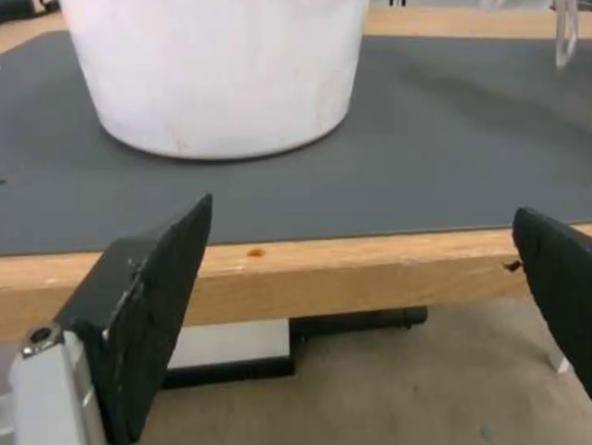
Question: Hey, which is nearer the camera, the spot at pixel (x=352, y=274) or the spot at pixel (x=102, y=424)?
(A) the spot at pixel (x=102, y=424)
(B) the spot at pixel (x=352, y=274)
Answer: A

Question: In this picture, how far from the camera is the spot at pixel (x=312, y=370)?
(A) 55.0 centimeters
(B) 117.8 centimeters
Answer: B

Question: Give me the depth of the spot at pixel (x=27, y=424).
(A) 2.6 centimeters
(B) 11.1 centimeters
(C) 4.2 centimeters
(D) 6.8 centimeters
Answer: D

